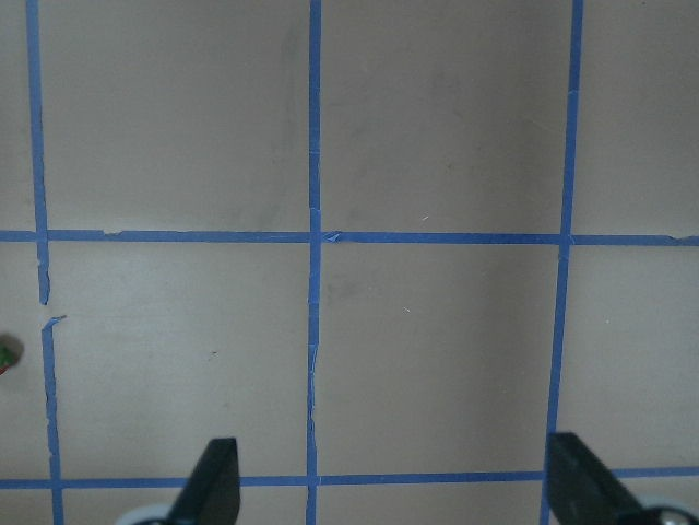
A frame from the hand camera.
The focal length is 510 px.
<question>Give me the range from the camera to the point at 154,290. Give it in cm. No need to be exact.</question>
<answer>46 cm</answer>
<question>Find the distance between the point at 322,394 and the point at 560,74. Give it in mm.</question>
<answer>370 mm</answer>
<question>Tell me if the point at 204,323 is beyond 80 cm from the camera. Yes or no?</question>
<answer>no</answer>
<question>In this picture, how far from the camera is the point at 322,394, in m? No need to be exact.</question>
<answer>0.49 m</answer>
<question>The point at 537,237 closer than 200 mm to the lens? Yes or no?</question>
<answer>no</answer>
